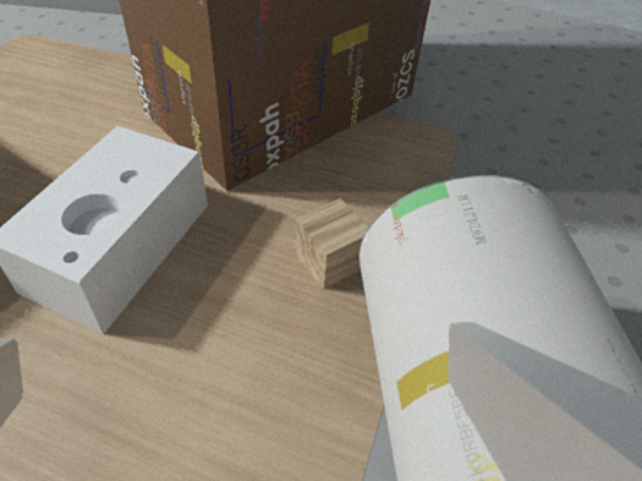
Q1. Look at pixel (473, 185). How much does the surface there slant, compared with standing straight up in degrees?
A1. 83

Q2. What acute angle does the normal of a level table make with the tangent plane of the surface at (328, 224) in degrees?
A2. 90

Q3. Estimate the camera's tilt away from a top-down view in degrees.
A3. 41

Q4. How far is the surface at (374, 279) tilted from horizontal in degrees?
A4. 77

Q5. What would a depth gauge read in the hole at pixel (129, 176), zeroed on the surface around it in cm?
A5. 0.3

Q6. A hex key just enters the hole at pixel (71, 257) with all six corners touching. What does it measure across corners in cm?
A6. 0.6

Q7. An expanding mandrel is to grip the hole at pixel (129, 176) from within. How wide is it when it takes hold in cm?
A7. 0.9

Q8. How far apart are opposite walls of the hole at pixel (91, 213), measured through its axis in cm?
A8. 2.4

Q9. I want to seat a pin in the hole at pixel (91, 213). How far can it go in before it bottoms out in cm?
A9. 0.9

